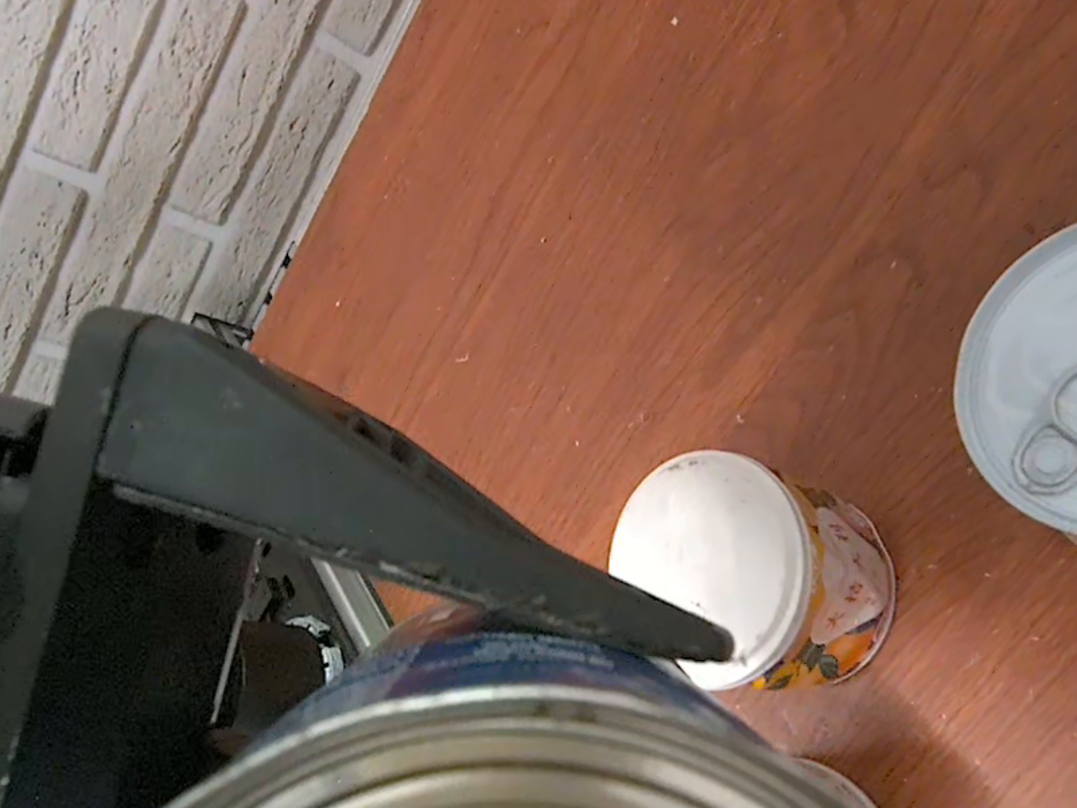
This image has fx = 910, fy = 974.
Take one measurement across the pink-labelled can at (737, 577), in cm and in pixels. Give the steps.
Physical size ~ 9.4 cm
Edges: (616, 524), (882, 641)
Size in the image = sqrt((882 - 616)**2 + (641 - 524)**2) = 291 px
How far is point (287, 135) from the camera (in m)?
0.645
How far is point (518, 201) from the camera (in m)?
0.463
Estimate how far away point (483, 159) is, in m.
0.488
